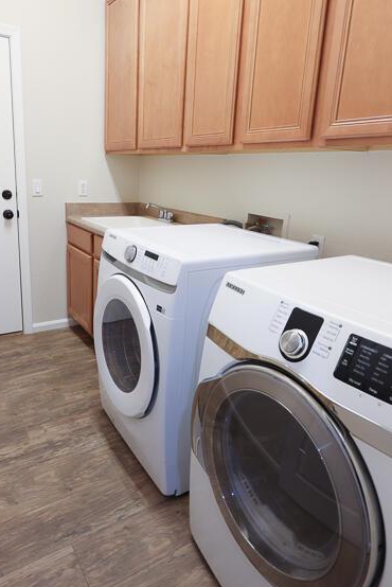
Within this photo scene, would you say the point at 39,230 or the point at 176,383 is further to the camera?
the point at 39,230

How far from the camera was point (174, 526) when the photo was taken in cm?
151

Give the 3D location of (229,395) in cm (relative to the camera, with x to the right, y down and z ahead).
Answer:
(8, 25, 105)

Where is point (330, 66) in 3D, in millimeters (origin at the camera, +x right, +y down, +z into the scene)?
(426, -720, 1441)

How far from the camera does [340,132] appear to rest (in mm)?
1408

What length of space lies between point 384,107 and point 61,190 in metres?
2.35

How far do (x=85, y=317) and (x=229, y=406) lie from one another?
203 cm

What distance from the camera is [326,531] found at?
87 cm

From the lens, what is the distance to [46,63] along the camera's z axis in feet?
9.39

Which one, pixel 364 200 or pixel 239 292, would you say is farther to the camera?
pixel 364 200

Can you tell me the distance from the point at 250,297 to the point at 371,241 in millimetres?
861

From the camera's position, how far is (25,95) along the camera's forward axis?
284 cm

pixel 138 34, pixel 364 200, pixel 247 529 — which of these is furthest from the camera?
pixel 138 34

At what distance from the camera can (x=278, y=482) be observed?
102 cm

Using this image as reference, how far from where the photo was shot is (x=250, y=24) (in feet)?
5.78

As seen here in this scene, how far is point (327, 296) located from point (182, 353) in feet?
1.95

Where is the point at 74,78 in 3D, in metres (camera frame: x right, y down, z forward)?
(-0.81, -1.43, 2.98)

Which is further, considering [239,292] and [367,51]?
[367,51]

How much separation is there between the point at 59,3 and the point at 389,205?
2.48 m

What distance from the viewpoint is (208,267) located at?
1403mm

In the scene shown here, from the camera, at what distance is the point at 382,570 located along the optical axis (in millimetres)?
704

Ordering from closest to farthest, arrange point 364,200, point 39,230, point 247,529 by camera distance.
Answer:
point 247,529, point 364,200, point 39,230

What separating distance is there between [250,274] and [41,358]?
2044mm
